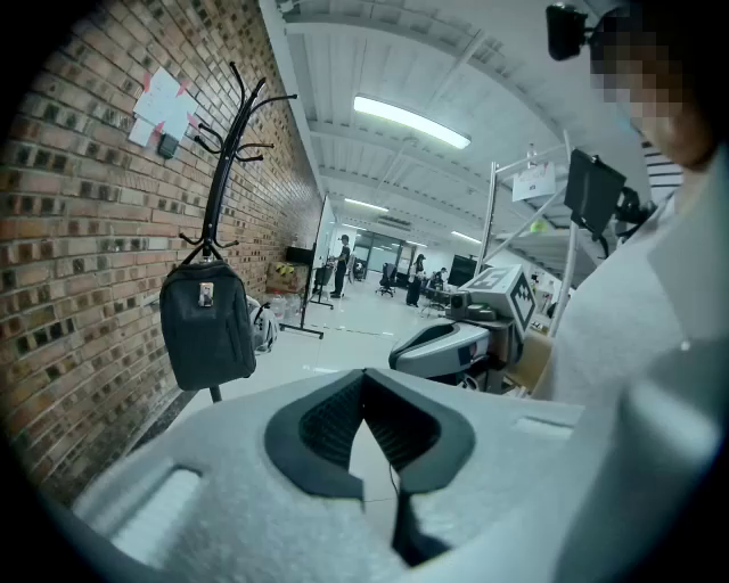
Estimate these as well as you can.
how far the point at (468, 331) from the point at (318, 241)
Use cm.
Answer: 203
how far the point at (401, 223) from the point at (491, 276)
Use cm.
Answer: 470
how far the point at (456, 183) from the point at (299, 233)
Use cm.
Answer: 319
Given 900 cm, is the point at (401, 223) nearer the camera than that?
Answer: yes
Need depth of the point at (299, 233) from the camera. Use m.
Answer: 3.04
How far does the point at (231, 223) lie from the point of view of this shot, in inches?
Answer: 41
